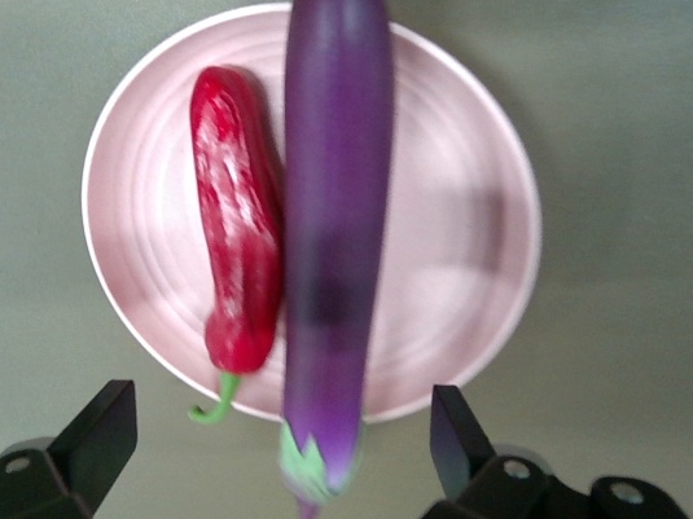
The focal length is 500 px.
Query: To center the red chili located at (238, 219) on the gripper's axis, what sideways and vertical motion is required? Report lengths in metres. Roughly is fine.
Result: Left 0.02 m, then up 0.06 m
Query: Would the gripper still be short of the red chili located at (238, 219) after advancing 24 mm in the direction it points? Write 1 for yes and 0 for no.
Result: 1
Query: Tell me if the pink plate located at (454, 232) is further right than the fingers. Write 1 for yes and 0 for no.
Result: 1
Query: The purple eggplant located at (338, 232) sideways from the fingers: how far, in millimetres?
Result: Right 18 mm
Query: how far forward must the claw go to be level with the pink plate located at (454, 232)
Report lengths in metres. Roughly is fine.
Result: ~0.07 m
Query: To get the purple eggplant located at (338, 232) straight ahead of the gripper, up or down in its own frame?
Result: Up
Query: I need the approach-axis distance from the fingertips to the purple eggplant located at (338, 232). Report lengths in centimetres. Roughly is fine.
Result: ~2 cm
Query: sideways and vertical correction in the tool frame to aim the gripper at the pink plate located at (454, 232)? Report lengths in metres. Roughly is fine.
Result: Right 0.07 m, then up 0.05 m
